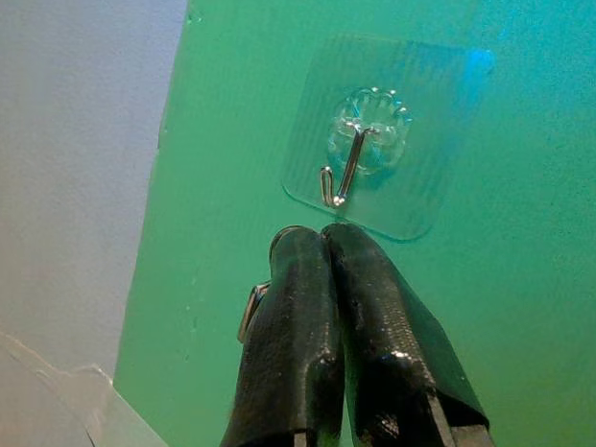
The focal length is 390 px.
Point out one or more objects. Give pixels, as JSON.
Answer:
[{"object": "keys", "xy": [250, 312]}]

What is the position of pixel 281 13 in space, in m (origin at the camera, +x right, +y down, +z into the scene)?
(-0.006, -0.076, 0.140)

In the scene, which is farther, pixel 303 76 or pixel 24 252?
pixel 24 252

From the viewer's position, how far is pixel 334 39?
12.9cm

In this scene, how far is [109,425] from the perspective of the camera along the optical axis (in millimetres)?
227

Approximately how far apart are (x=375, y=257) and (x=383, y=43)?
7.4 centimetres

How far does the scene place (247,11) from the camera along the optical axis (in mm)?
149

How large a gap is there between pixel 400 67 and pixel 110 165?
0.540 feet

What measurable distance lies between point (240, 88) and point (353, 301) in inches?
4.43

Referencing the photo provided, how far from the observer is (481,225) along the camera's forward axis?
4.28 inches

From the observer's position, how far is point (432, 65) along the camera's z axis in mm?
113

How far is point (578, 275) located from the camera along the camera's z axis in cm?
9.7

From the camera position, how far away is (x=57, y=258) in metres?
0.253

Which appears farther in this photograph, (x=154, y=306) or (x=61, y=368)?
(x=61, y=368)

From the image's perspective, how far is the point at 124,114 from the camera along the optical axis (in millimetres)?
202

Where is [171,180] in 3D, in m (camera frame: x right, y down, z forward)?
(-0.059, -0.020, 0.181)

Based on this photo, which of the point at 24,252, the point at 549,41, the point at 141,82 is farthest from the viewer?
the point at 24,252

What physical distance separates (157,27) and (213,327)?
0.142m
